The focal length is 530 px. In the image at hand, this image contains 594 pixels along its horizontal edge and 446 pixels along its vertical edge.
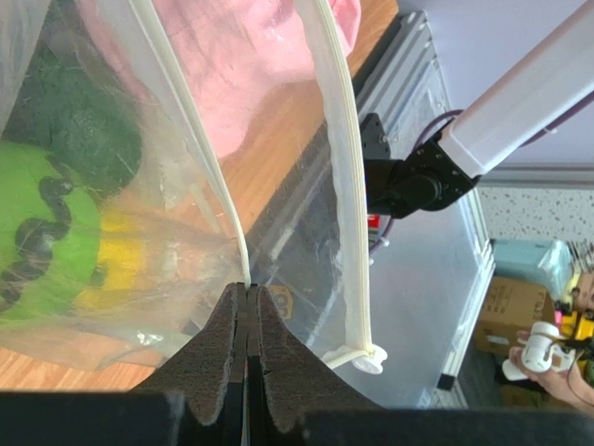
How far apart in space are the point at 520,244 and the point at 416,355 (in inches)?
116.77

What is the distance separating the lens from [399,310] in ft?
2.54

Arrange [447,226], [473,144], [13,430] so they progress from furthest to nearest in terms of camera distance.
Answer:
[447,226]
[473,144]
[13,430]

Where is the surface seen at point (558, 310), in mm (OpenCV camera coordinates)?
(1841, 625, 3872)

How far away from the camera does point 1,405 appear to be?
3.1cm

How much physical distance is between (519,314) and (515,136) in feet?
10.96

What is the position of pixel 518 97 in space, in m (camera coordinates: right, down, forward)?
(0.183, -0.104, 0.454)

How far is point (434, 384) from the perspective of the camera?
912 mm

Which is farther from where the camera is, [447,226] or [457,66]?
[447,226]

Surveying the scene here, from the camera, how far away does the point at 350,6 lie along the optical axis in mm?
376

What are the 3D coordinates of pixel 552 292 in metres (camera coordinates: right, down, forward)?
(1.675, 0.464, 3.602)

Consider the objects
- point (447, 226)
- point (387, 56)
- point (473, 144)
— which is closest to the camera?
point (473, 144)

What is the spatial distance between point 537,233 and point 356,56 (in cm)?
256.5

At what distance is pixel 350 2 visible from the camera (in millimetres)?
376

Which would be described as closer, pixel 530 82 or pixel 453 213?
pixel 530 82

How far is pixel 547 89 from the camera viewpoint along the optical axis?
0.44 meters

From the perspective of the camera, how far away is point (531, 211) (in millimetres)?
2805

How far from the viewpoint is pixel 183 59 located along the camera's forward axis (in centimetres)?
28.2

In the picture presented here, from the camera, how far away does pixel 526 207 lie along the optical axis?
2.80 m

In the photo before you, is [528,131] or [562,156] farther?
[562,156]

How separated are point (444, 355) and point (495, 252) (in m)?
2.86

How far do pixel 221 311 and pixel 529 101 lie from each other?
409 mm

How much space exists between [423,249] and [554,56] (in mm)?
432
